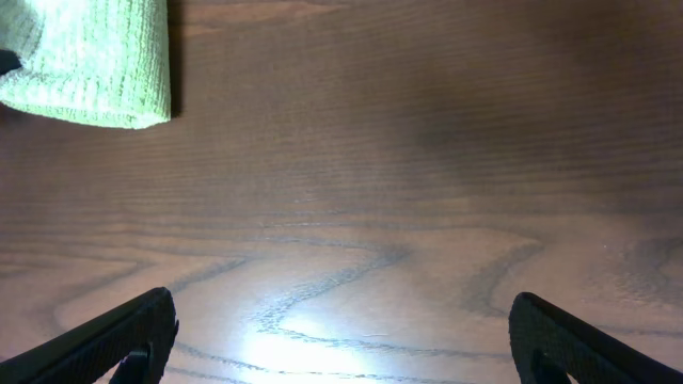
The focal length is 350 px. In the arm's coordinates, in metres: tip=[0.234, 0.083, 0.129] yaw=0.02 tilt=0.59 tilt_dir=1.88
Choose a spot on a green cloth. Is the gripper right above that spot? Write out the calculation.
Green cloth: pixel (89, 44)
Spot straight below the gripper: (378, 269)
Offset right in the image: about -0.211 m
Offset up in the image: about 0.162 m
Image right, in the arm's axes = (cos(yaw), sin(yaw)) = (cos(0.02), sin(0.02)) = (1.000, 0.020)
Image up, in the arm's axes = (-sin(yaw), cos(yaw)) = (-0.020, 1.000)
Move = offset right * image right + offset up * image up = -0.211 * (1.000, 0.020) + 0.162 * (-0.020, 1.000) = (-0.214, 0.158) m
Goal = tip + move = (0.234, 0.083) + (-0.214, 0.158) = (0.020, 0.241) m
Distance to move = sqrt((-0.214)^2 + 0.158^2) = 0.266 m
Lined up (within 0.02 m)? 0.266 >= 0.02, so no
